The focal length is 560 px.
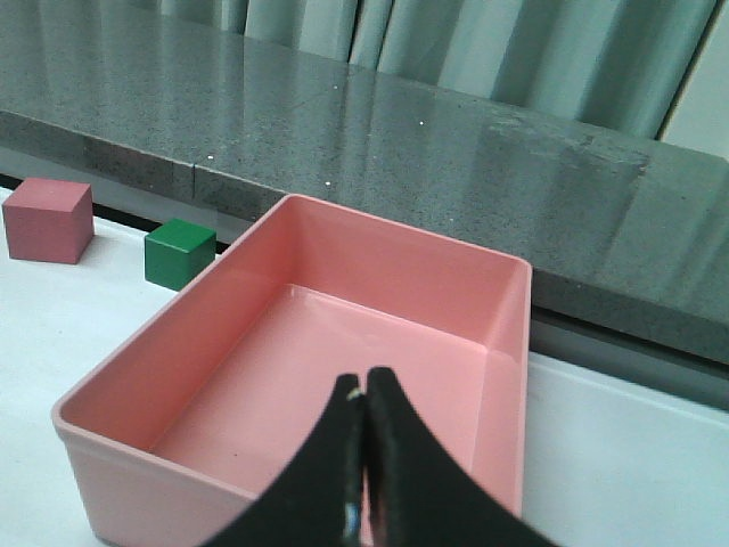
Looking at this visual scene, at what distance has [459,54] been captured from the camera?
107.5cm

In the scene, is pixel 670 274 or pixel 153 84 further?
pixel 153 84

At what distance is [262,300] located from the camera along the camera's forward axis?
517 mm

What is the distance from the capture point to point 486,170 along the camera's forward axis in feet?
2.392

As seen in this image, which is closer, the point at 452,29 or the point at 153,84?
the point at 153,84

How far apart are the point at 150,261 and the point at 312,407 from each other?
22.0 centimetres

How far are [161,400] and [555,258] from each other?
372 mm

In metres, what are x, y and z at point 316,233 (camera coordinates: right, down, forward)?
(-0.043, -0.026, 0.540)

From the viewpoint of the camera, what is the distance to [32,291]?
1.665 feet

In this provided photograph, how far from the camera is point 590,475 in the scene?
439 mm

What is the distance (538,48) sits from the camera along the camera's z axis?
1.044 metres

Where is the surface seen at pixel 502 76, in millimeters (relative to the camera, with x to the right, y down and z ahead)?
(263, -340, 1046)

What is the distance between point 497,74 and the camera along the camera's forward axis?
103.9 centimetres

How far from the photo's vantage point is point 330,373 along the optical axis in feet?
1.559

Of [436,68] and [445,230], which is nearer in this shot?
[445,230]

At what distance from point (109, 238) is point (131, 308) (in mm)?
123

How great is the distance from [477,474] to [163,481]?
21.8 centimetres

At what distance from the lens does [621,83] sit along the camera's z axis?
1031 mm

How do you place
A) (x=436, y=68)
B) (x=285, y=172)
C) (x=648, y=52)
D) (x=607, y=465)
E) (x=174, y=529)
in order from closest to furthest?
(x=174, y=529), (x=607, y=465), (x=285, y=172), (x=648, y=52), (x=436, y=68)

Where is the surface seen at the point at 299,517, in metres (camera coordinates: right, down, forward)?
(-0.007, 0.030, 0.066)

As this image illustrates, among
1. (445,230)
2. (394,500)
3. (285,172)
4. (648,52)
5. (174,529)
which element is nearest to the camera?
(394,500)

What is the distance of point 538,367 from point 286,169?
0.327m

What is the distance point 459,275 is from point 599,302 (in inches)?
5.04
